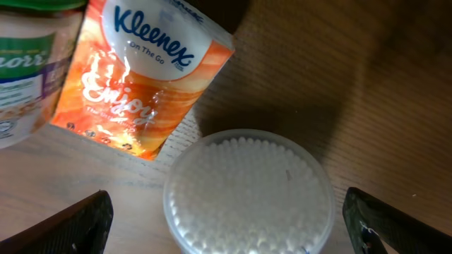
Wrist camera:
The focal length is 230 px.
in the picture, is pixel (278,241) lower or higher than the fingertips lower
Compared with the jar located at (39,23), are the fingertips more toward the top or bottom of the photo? bottom
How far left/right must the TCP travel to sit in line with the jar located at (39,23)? left by 0.050m
